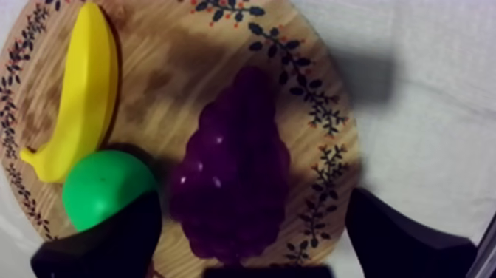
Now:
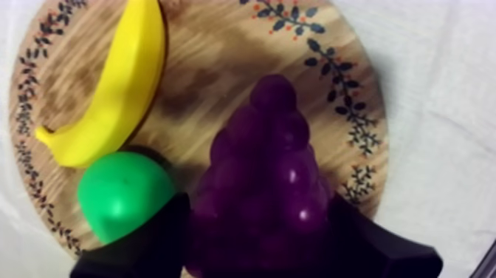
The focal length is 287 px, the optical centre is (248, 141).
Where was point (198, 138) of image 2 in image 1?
[164, 139]
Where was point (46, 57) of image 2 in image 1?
[19, 82]
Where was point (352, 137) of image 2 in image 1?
[313, 118]
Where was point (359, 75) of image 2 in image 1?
[308, 51]
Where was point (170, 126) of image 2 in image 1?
[136, 131]
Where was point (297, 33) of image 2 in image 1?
[237, 20]
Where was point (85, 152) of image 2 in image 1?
[60, 166]
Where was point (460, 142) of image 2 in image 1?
[440, 107]
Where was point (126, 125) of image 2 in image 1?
[90, 135]
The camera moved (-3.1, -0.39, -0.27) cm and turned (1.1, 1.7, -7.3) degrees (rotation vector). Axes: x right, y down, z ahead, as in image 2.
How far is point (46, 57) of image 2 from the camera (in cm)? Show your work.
Same point in image 1: (19, 82)
Lens distortion: too large to triangulate
Depth ~ 18.1 cm
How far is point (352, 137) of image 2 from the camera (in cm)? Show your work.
Same point in image 1: (313, 118)
Lens distortion: too large to triangulate
Depth ~ 17.6 cm
